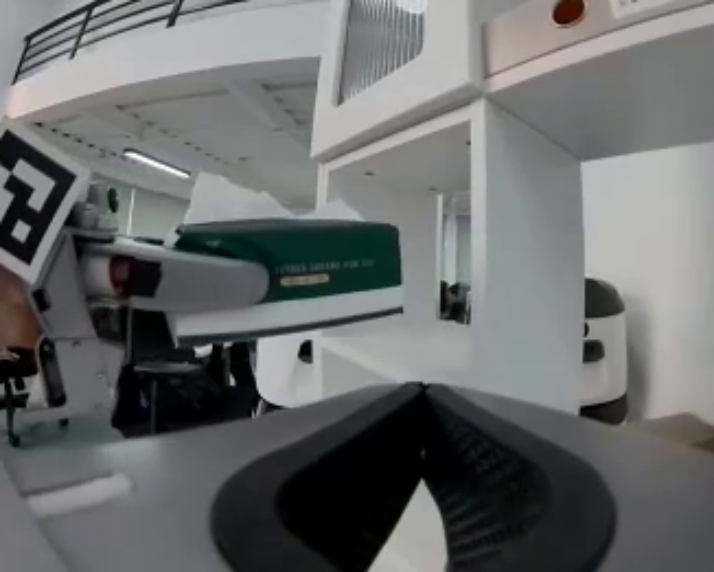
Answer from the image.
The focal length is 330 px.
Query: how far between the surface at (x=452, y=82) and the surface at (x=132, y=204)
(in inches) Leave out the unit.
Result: 294.6
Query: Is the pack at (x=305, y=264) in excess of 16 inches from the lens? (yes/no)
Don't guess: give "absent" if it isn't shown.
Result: No
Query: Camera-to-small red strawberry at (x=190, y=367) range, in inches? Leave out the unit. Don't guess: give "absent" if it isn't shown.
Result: absent
